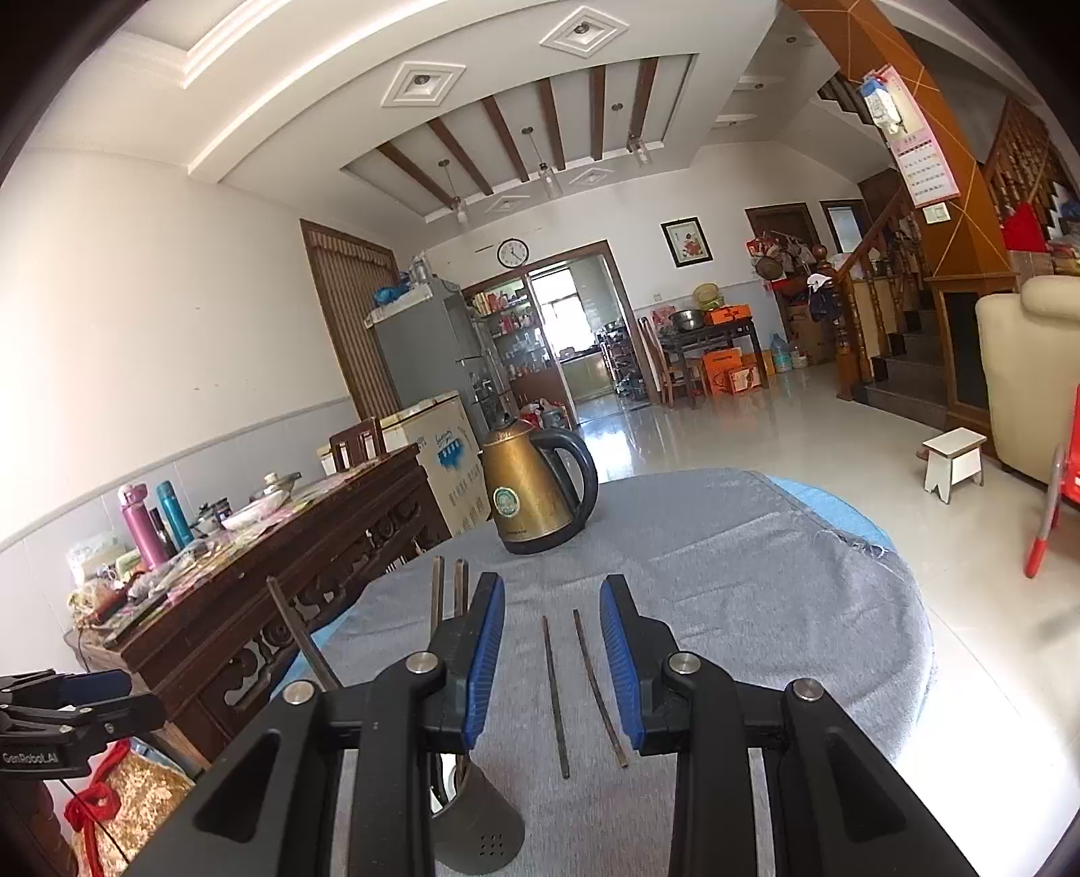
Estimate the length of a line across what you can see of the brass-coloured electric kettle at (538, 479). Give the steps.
Physical span ≈ 18.7 cm
Edge pixels: (488, 491), (595, 467)
Apparent span = sqrt((595 - 488)^2 + (491 - 467)^2) = 110 px
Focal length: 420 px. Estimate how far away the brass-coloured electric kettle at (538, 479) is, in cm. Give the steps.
Depth = focal length * physical span / apparent span = 420 * 18.7 / 110 = 71.4 cm
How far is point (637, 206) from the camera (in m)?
4.02
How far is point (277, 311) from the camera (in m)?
1.95
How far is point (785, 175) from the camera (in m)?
3.56
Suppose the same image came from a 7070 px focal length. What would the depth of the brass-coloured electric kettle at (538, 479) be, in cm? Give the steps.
Depth = focal length * physical span / apparent span = 7070 * 18.7 / 110 = 1201.9 cm
